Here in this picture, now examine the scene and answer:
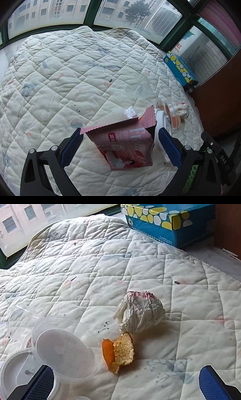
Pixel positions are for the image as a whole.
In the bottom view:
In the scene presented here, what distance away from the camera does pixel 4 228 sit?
20.57 inches

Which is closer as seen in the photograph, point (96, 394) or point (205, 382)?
point (205, 382)

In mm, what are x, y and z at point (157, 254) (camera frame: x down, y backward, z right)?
(-101, -363, 76)

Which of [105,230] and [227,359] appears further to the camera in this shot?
[105,230]

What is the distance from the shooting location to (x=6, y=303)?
1.285 feet

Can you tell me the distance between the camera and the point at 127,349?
21.6 cm

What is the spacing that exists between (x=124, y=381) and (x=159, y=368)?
1.77 inches

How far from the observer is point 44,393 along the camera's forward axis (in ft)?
0.296

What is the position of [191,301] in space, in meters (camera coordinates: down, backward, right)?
(-0.003, -0.257, 0.108)

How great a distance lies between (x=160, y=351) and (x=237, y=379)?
10.4cm

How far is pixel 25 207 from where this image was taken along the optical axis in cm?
52.5

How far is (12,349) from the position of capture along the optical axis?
0.917 ft

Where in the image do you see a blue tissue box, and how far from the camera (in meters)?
[171,215], 0.312 meters

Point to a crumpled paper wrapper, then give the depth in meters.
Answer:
(141, 311), 0.213 meters

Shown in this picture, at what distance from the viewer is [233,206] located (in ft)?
0.822

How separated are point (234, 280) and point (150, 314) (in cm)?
17.9

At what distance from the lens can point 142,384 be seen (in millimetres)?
191

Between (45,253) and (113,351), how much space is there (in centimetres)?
44.1

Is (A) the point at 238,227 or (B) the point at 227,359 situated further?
(A) the point at 238,227
